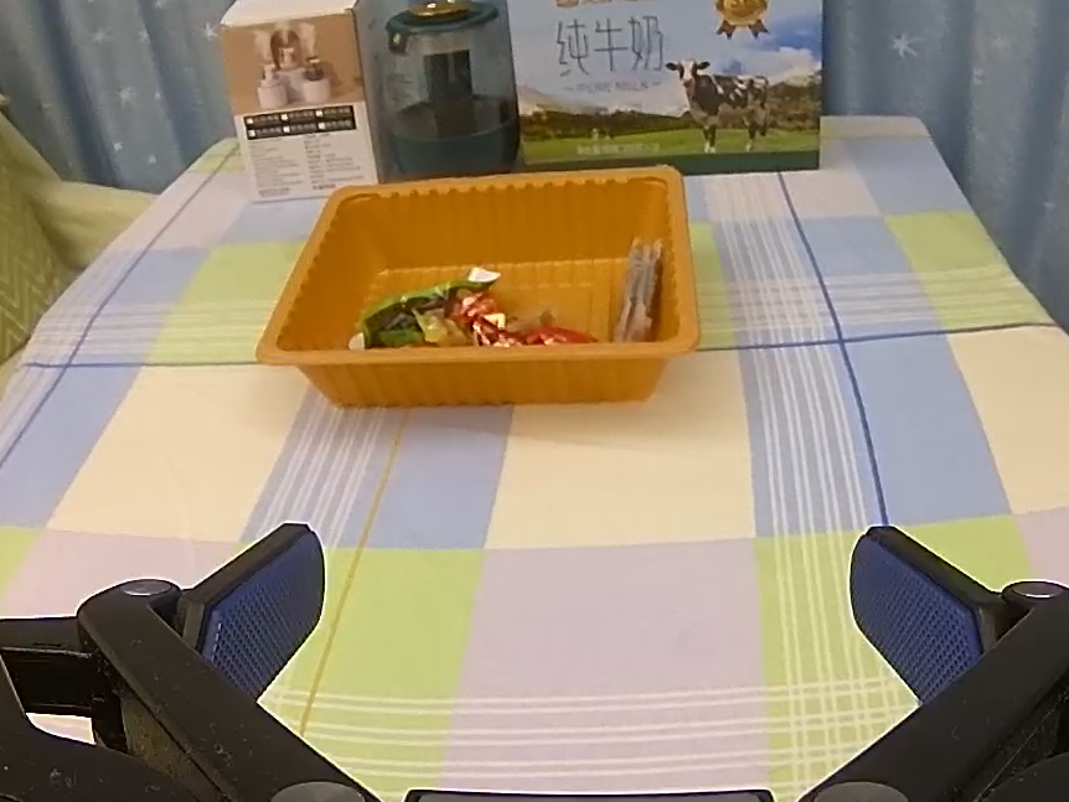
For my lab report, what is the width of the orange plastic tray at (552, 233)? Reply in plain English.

Just about 0.275 m.

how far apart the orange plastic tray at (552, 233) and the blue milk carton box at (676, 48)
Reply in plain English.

Around 0.214 m.

